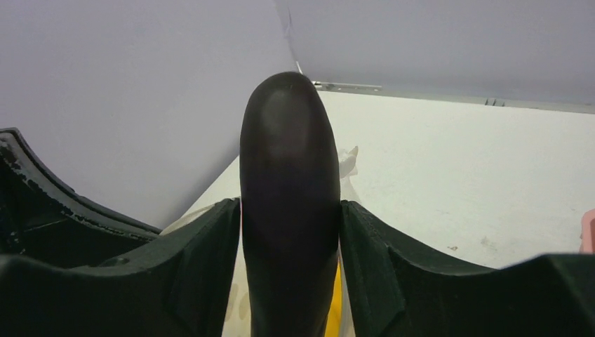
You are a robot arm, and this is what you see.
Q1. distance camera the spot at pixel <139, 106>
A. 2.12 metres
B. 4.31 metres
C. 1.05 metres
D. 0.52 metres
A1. D.

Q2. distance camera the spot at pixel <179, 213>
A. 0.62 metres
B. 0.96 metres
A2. A.

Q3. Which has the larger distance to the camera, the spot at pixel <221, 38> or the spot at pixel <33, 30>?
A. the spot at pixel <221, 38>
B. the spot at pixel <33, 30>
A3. A.

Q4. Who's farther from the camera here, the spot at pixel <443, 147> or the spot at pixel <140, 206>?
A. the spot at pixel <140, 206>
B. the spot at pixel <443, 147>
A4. A.

